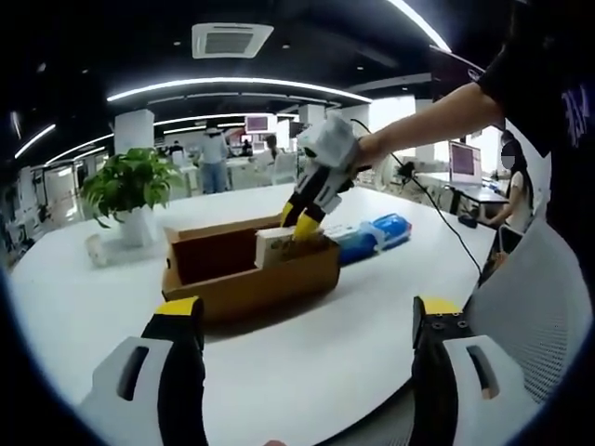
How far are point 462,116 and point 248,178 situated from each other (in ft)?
10.764

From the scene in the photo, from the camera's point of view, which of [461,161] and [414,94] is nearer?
[461,161]

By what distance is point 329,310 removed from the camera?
0.298 m

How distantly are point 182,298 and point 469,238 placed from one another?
0.786 metres

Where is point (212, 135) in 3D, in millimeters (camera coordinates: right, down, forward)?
(-1314, -1122, 2379)

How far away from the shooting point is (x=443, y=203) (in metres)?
2.063

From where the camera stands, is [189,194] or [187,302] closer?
[187,302]

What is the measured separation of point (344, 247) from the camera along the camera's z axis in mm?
421

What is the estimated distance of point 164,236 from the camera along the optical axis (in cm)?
53.3

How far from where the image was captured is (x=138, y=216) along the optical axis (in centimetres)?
43.3

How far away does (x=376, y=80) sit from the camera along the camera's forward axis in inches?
159.77

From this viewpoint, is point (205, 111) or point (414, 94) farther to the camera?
point (205, 111)

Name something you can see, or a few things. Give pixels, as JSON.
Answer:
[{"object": "dark short sleeve", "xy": [521, 73]}, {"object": "thin black cable", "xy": [437, 213]}]

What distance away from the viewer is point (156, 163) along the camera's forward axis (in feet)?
1.565

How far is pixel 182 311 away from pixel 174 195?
333.0cm

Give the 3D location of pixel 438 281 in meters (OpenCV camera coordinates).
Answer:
(0.285, 0.142, 0.338)

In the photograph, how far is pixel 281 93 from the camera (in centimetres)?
512.0

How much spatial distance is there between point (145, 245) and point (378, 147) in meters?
0.684
